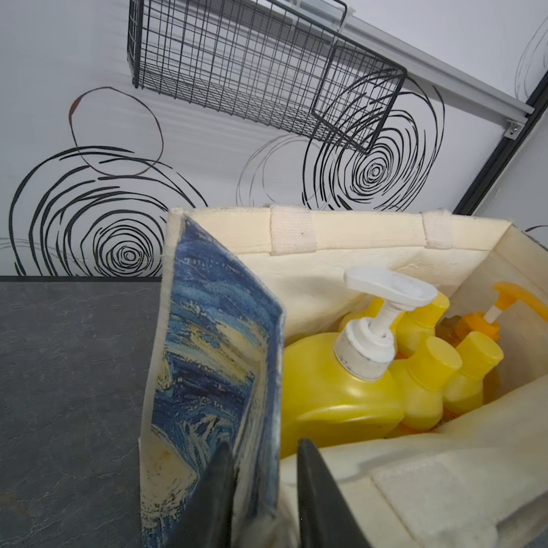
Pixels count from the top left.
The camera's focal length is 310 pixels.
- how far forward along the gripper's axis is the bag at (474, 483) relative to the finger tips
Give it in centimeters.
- 1.9 cm
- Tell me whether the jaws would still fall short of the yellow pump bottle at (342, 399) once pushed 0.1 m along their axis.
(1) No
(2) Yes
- (1) No
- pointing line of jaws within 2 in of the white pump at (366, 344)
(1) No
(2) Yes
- (1) No
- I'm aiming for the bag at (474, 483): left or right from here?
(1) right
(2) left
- (1) right
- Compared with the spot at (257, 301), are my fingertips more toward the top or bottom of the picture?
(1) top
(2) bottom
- (2) bottom
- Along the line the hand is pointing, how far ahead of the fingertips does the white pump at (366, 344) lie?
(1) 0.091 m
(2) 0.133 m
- (1) 0.091 m
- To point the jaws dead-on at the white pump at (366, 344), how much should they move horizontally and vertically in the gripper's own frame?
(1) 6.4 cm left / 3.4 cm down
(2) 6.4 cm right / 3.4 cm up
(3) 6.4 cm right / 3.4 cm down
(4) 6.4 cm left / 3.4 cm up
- (3) 6.4 cm right / 3.4 cm down
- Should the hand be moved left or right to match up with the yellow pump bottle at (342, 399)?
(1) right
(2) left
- (1) right
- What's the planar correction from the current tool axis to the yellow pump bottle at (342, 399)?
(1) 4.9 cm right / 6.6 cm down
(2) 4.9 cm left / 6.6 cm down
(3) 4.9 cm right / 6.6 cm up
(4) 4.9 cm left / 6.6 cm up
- (1) 4.9 cm right / 6.6 cm down
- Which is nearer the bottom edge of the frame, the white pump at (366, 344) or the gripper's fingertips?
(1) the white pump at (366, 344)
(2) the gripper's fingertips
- (2) the gripper's fingertips
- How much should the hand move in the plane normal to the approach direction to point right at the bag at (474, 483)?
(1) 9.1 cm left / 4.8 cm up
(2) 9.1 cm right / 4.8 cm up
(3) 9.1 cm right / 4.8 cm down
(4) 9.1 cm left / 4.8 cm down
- (3) 9.1 cm right / 4.8 cm down
